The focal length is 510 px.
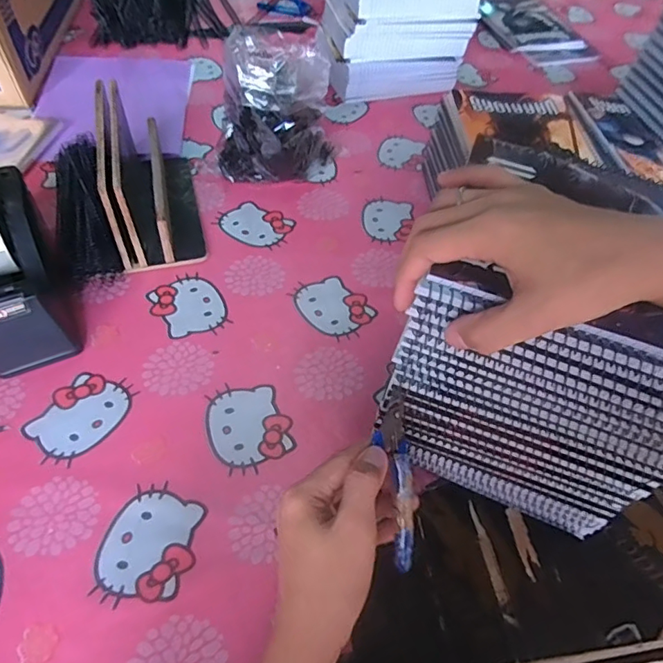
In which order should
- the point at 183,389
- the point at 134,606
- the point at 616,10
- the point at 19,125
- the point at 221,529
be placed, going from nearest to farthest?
the point at 134,606
the point at 221,529
the point at 183,389
the point at 19,125
the point at 616,10

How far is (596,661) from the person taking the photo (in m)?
0.39

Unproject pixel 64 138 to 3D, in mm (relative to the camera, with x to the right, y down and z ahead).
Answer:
(-364, -263, 699)

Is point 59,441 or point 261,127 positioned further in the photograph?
point 261,127

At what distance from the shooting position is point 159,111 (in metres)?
0.78

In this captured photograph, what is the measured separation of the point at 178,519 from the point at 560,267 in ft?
1.13

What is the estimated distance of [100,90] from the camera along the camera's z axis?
0.59 m

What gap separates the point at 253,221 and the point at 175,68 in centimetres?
40.7

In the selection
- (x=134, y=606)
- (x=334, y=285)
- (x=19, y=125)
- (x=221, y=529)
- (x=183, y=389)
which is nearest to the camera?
(x=134, y=606)

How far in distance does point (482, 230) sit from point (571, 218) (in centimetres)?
4.7

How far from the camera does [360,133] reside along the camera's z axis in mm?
785

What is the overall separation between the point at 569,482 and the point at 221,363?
0.33 m

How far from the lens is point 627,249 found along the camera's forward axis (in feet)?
0.82

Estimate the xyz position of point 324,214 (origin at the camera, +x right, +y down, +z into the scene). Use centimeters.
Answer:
(-0.9, -15.2, 66.5)

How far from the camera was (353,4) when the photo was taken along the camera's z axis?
0.77m

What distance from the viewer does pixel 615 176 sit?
346mm

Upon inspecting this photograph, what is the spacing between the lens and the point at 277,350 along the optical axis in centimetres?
52.9

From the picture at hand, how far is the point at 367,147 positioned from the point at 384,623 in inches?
24.41

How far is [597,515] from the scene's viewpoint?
0.40 m

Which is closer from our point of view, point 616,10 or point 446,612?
point 446,612

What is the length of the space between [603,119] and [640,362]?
48.2 centimetres

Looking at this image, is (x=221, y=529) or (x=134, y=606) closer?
(x=134, y=606)

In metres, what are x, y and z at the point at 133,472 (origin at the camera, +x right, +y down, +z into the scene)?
(-0.170, 0.121, 0.441)
